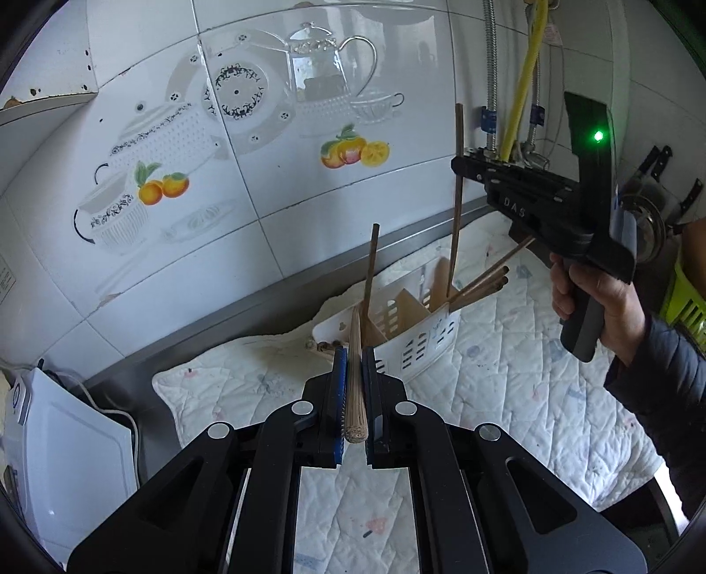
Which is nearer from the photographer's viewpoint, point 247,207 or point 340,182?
point 247,207

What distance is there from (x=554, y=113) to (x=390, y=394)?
70.0cm

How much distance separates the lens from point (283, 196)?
0.325 m

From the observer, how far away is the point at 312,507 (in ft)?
0.869

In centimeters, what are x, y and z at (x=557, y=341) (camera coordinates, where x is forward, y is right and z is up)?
(36.7, 34.9, -9.7)

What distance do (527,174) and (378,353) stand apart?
23.1 cm

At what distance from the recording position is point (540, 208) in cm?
14.1

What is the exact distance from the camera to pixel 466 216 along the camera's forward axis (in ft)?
1.543

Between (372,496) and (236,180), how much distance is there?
0.427 meters

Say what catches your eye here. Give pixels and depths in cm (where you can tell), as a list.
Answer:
- thick light-wood chopstick (354, 366)
- tiled wall (264, 155): 28.0 cm
- quilted white mat (507, 353): 38.1 cm
- white appliance (66, 442)
- white utensil caddy (410, 340): 29.8 cm

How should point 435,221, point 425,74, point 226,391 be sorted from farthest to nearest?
point 435,221 → point 226,391 → point 425,74

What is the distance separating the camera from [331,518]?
0.830 feet

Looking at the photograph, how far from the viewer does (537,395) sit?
31.8 centimetres

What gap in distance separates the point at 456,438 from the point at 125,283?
406 mm

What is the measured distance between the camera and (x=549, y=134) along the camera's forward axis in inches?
17.83

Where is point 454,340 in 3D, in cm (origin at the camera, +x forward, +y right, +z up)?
(41.6, 16.1, -9.0)

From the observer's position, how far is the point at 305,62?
0.225m

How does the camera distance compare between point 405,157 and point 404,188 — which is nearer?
point 405,157
